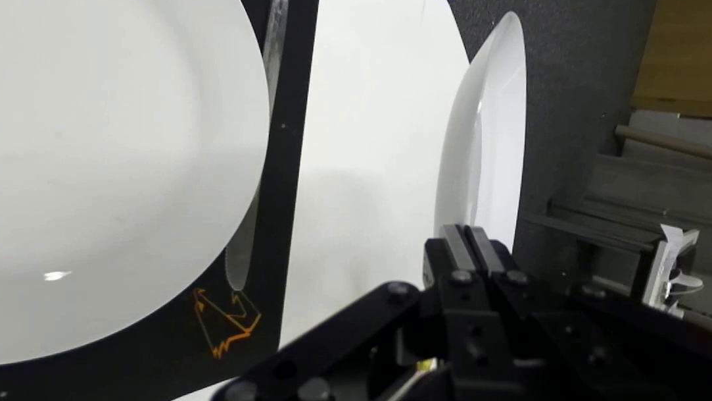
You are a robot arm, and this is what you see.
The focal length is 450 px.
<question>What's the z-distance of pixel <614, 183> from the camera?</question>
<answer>288.4 centimetres</answer>
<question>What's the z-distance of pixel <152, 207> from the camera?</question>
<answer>27.4 centimetres</answer>
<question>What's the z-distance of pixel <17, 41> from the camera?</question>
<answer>21.7 centimetres</answer>
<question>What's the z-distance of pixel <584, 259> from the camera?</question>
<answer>330.9 centimetres</answer>
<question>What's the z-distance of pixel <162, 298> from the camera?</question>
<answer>27.5 centimetres</answer>
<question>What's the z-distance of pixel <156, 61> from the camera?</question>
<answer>25.6 centimetres</answer>
